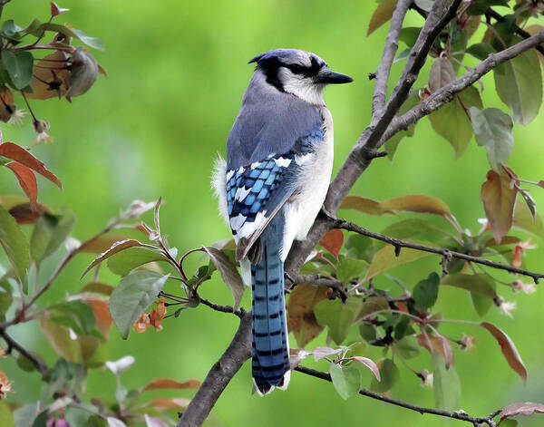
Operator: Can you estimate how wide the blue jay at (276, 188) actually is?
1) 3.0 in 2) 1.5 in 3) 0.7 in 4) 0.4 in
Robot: 1)
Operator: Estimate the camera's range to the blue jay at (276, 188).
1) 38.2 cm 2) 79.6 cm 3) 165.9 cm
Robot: 2)
